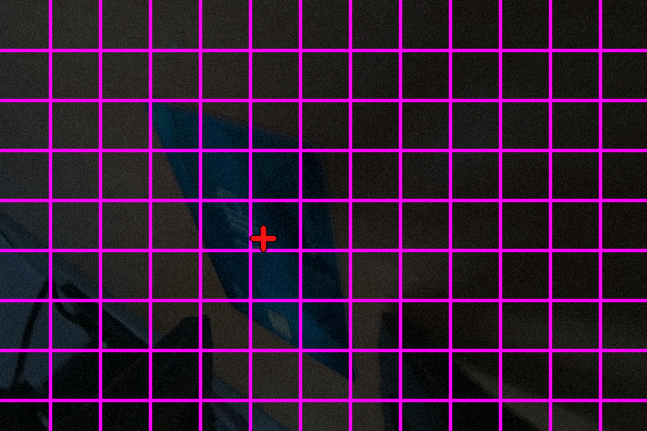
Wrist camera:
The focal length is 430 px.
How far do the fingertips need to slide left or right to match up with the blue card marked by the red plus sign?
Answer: left by 0.3 in
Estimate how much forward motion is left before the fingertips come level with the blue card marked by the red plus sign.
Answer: roughly 0.9 in
